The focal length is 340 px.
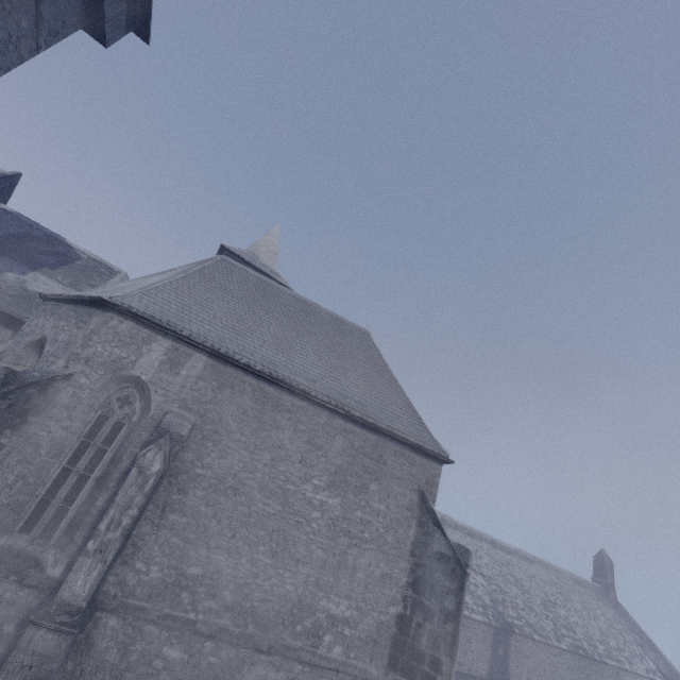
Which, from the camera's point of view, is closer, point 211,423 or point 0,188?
point 211,423

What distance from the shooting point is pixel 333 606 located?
7.81m

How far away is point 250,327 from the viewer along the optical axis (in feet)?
34.4

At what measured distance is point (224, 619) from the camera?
7.04 m

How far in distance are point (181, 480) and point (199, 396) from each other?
190cm

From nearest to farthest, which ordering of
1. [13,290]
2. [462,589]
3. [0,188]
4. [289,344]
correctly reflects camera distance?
[462,589]
[289,344]
[13,290]
[0,188]

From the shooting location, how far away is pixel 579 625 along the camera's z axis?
29656mm

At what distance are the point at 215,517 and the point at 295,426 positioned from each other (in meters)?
2.70

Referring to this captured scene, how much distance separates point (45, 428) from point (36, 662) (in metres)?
3.93

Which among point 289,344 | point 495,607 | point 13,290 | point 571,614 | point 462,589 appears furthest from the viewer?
point 571,614

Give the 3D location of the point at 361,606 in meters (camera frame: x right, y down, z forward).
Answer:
(0.51, 6.27, 8.02)

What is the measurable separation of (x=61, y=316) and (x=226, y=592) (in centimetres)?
767

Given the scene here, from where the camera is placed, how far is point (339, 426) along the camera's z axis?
9.33 metres

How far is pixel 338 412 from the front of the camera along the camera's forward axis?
30.5ft

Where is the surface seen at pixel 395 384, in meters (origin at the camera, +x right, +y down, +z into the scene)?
(2.01, 1.59, 12.23)

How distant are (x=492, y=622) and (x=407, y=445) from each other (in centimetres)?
2246

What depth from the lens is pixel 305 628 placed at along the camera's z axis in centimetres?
748

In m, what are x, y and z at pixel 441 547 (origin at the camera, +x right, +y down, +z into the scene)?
(2.58, 5.28, 8.64)

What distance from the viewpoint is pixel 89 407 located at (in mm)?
7590

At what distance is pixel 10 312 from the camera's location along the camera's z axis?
10.6 m

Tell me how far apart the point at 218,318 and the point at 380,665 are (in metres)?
9.52

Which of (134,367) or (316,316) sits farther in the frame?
(316,316)

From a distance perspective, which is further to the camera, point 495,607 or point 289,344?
point 495,607
